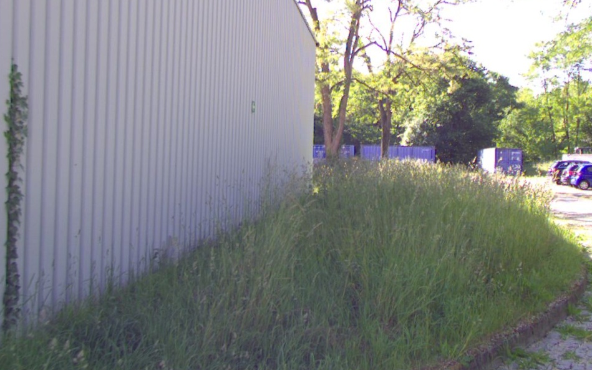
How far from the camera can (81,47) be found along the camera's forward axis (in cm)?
468

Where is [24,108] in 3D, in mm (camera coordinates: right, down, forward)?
(-1791, -482, 4031)

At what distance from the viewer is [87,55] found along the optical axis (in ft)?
15.8

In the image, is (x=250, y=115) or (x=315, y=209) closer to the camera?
(x=315, y=209)

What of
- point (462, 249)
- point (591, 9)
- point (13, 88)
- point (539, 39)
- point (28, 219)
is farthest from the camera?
point (539, 39)

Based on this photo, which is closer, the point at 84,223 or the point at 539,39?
the point at 84,223

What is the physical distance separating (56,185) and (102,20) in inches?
56.0

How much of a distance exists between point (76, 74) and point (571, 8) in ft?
77.3

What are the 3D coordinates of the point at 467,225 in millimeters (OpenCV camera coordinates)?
(1896, 426, 6908)

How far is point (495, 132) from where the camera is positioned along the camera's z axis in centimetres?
7432

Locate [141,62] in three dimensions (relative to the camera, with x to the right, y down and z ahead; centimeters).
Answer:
(-146, -111, 577)

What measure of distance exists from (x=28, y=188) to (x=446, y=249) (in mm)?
3870

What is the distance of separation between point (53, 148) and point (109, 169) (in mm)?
890

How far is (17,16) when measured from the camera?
12.9 ft

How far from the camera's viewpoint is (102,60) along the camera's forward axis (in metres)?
5.03

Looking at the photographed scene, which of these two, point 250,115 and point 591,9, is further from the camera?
point 591,9

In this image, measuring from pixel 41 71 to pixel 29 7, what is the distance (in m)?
0.42

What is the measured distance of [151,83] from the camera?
610cm

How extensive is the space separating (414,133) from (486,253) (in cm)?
6788

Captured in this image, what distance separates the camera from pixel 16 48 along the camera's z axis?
3.97 metres

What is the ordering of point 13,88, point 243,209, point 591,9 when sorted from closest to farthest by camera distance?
point 13,88 → point 243,209 → point 591,9

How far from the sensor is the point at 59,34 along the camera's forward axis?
14.3 ft

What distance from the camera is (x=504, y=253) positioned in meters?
7.27
